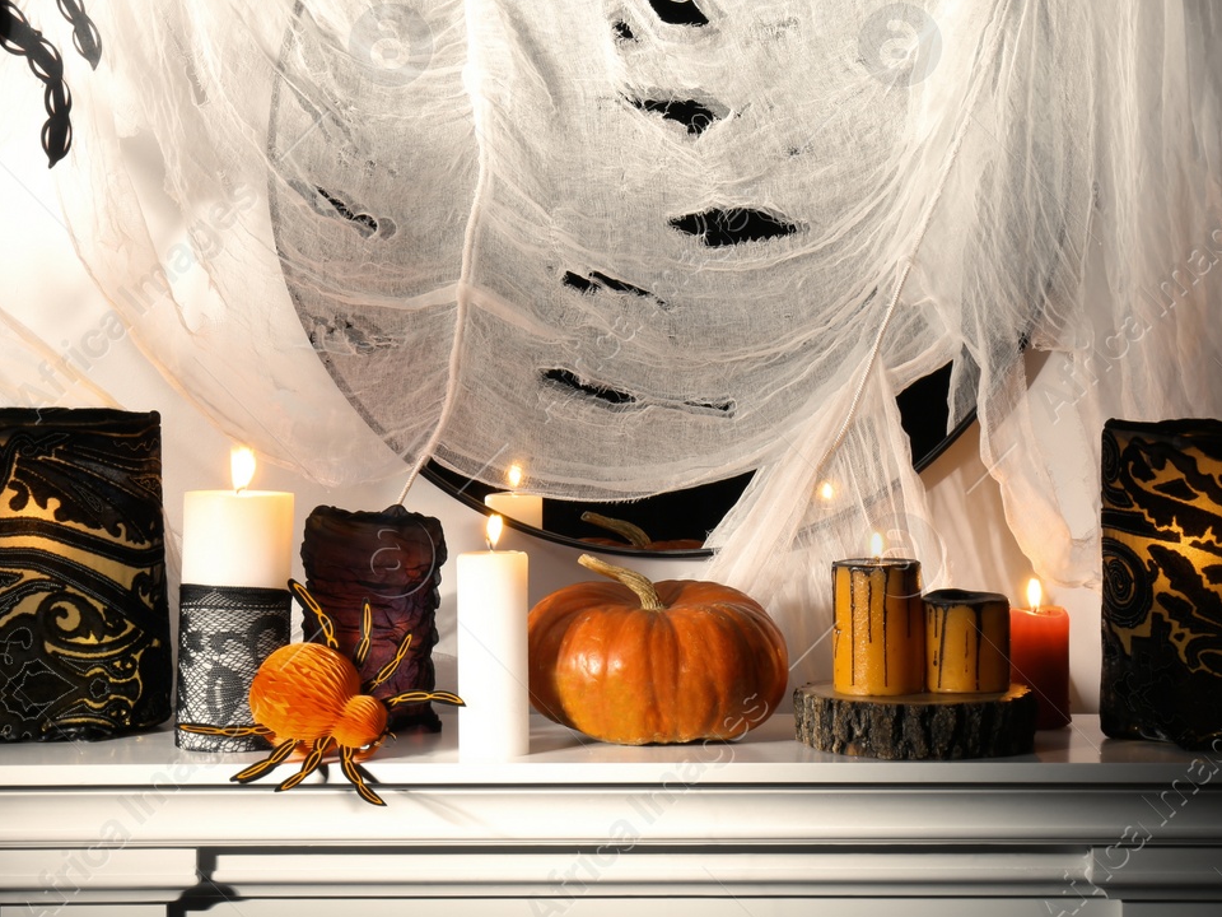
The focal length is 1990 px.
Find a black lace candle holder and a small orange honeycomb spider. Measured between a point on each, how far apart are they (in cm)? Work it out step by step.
Black lace candle holder: pixel (36, 576), depth ≈ 118.9 cm
Small orange honeycomb spider: pixel (320, 704), depth ≈ 115.2 cm
Offset in the image plane ≈ 18.9 cm
Depth offset = 118.9 − 115.2 = 3.7 cm
Straight-line distance = √(offset in the image plane² + depth offset²) = √(18.9² + 3.7²) = 19.3 cm
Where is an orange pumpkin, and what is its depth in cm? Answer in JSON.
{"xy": [653, 660], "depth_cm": 119.8}
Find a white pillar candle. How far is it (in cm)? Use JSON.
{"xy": [490, 650], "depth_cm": 117.9}
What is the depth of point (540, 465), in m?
1.29
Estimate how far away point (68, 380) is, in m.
1.29
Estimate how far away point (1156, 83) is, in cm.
126.7
